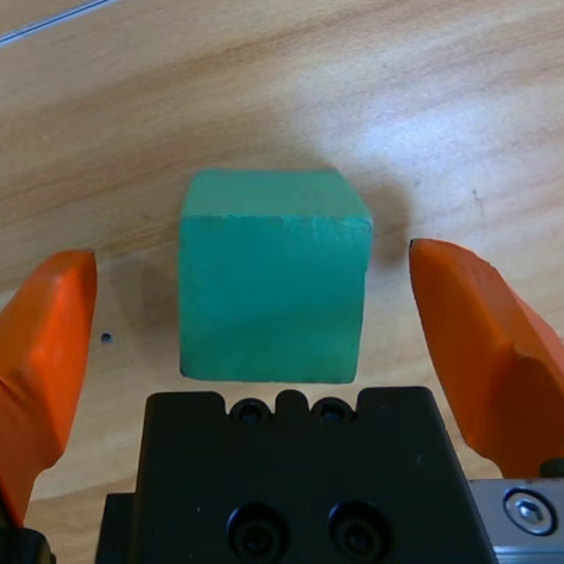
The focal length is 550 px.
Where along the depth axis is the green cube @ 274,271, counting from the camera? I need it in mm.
Approx. 117 millimetres

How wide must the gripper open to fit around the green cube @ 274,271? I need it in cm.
Approx. 4.0 centimetres

